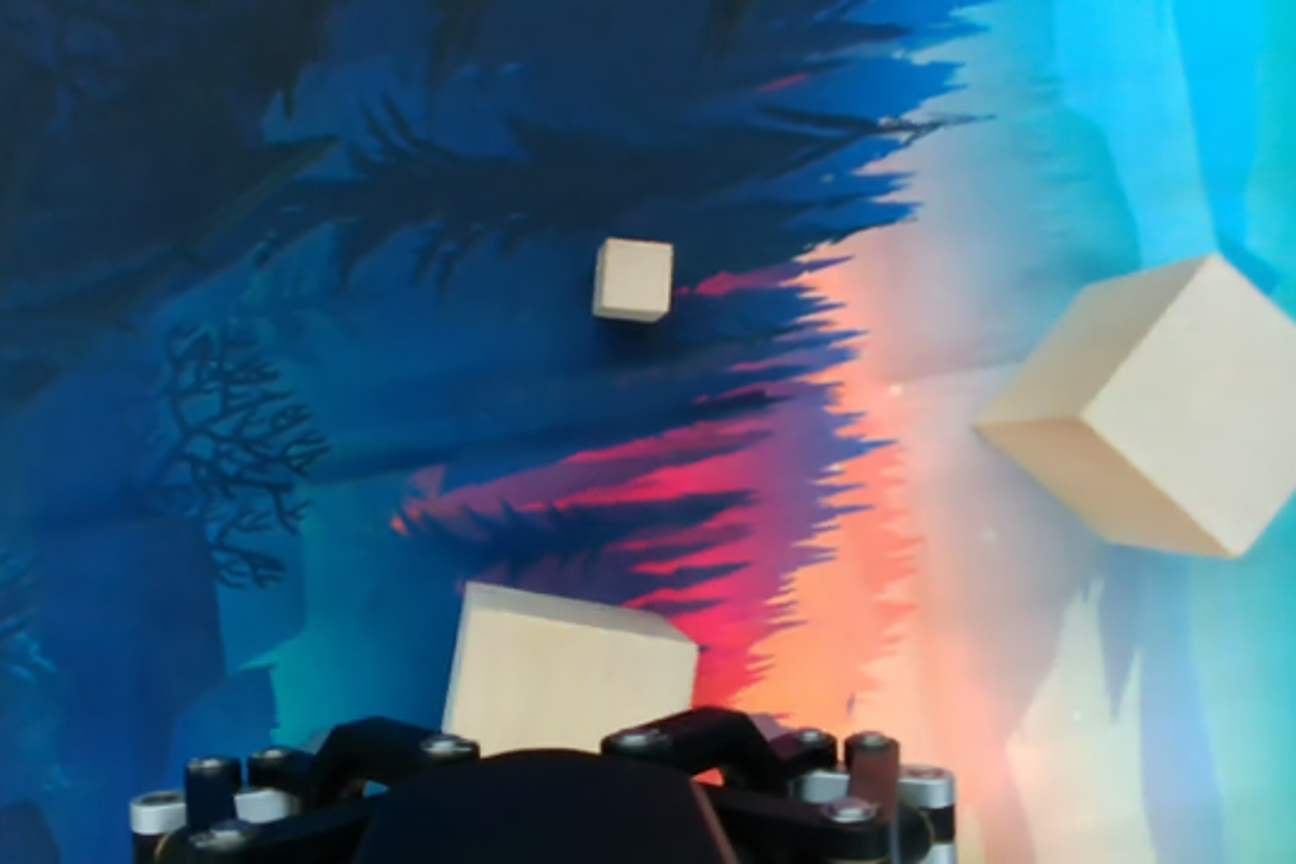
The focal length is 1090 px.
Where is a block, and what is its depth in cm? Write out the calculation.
Position in the image: (1147, 416)
Edge pixels: (1083, 518), (1266, 299)
Size in the image = sqrt((1266 - 1083)^2 + (518 - 299)^2) = 285 px
Real size ≈ 8.1 cm
Depth = focal length * real size / size in the image = 1090 * 8.1 / 285 = 31.0 cm
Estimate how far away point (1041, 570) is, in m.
0.346
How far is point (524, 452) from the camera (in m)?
0.330
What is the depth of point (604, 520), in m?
0.332
